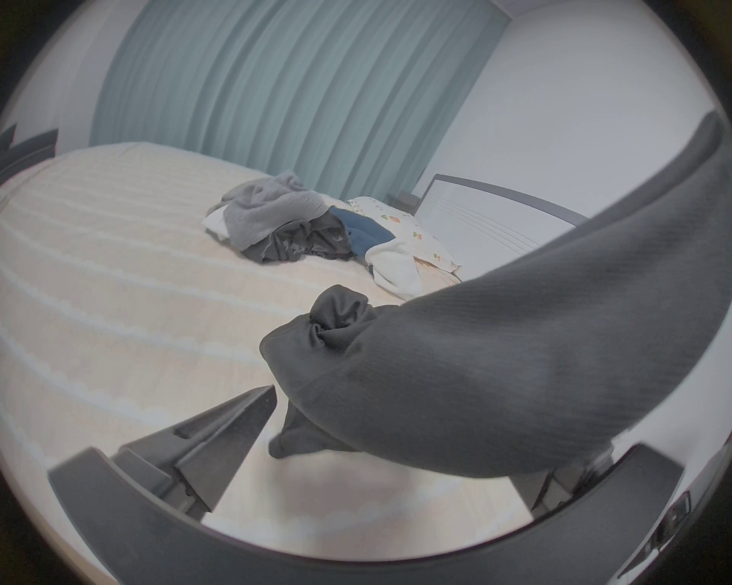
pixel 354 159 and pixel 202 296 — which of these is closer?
pixel 202 296

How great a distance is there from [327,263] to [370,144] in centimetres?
136.3

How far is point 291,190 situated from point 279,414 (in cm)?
34.8

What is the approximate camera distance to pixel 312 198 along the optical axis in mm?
344

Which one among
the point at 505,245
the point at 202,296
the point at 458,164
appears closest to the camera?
the point at 202,296

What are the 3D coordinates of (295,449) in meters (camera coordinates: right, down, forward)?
(-0.054, 0.123, 0.124)

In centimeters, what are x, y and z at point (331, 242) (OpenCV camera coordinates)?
(-7.3, -10.8, 41.9)

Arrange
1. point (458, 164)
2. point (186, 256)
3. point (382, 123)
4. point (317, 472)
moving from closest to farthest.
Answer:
point (317, 472) < point (186, 256) < point (458, 164) < point (382, 123)

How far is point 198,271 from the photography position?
0.225 meters

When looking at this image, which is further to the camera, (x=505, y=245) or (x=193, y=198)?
(x=505, y=245)

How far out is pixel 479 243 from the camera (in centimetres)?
73.4

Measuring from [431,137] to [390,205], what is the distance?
66.6 centimetres

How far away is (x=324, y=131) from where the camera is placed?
45.77 inches

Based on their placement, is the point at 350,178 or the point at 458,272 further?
the point at 350,178

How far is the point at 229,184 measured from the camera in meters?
0.569

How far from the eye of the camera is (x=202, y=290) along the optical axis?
20.8 centimetres

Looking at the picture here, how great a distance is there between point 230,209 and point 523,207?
2.849ft

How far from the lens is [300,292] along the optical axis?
0.994 feet

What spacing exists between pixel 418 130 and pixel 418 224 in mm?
851

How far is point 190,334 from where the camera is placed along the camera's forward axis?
16.0 cm

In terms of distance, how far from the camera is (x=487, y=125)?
32.83 inches

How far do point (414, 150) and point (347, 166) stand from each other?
0.567 metres

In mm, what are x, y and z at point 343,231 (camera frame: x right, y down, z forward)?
(-47, -130, 413)
